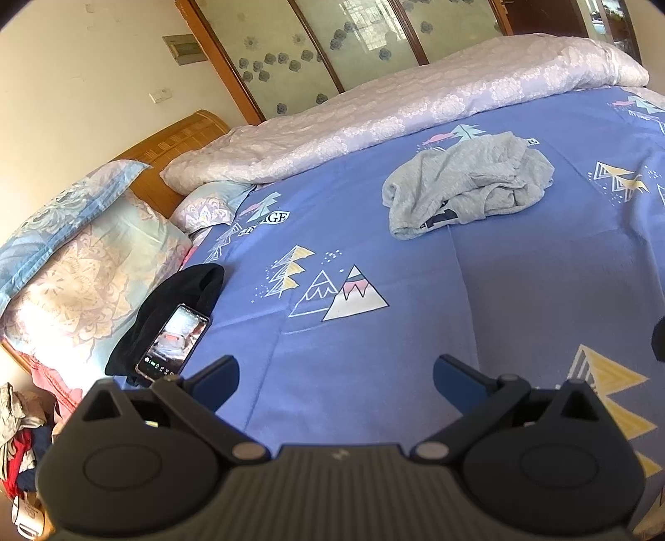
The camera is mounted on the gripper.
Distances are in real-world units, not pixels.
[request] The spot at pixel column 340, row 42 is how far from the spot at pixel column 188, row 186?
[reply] 152.1 centimetres
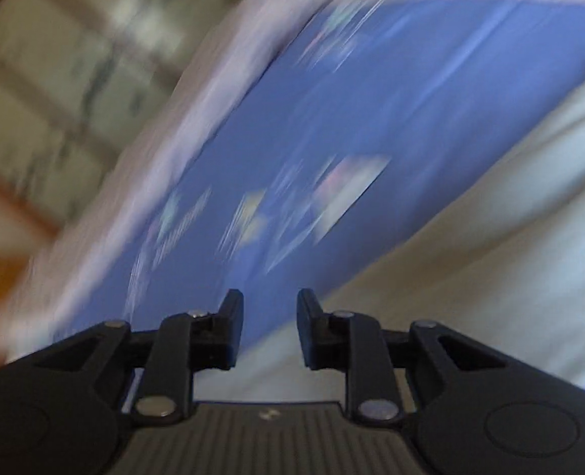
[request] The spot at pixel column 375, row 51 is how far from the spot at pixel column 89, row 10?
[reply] 214.5 centimetres
